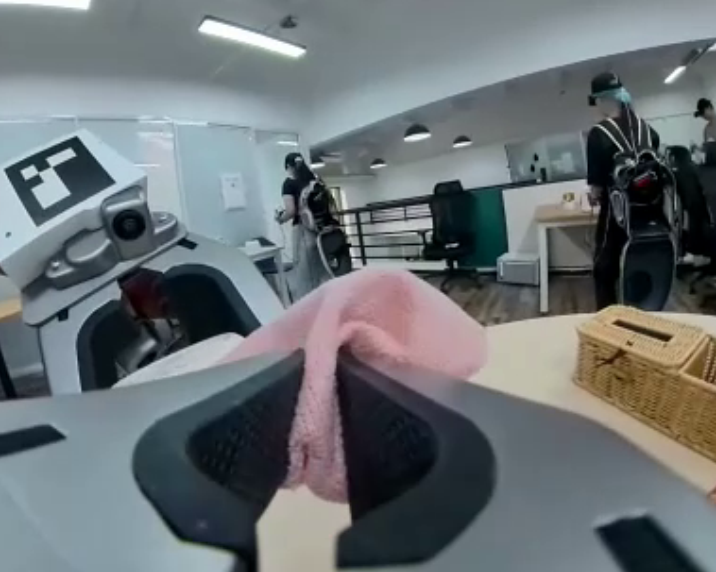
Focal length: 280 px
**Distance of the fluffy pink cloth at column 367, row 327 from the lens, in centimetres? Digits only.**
11.4

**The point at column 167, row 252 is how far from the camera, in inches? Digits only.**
5.8

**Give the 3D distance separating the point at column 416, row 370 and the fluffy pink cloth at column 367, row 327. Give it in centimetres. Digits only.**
2.6

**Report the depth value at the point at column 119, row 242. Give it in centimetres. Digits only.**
12.4

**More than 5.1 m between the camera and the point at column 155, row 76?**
No

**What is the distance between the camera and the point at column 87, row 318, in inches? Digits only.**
4.3

